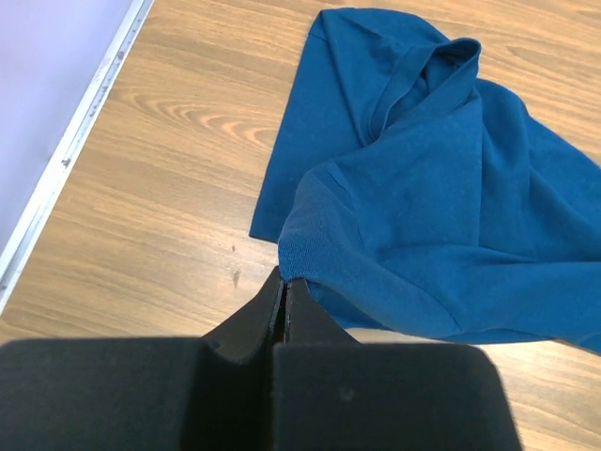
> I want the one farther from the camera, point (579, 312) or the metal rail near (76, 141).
the metal rail near (76, 141)
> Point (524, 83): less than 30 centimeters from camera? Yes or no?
no
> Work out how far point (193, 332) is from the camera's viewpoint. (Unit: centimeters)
roughly 30.2 centimeters
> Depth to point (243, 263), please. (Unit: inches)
roughly 12.4 inches
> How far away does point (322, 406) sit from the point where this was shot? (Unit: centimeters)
roughly 2.9 centimeters
